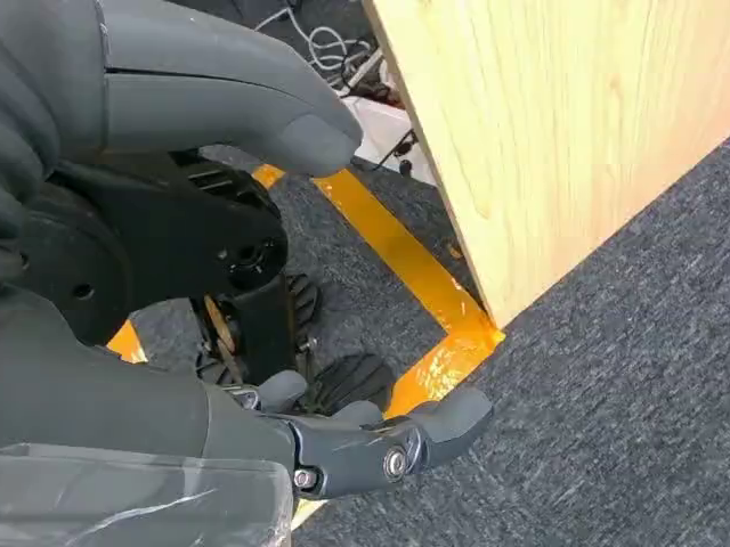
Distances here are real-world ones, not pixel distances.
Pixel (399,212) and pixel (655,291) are 14.8in apart.
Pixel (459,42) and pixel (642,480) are 19.2in apart.
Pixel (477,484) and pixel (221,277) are 16.2in apart.
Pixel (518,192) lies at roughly 17.9in from the camera.
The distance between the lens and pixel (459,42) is 12.0in.
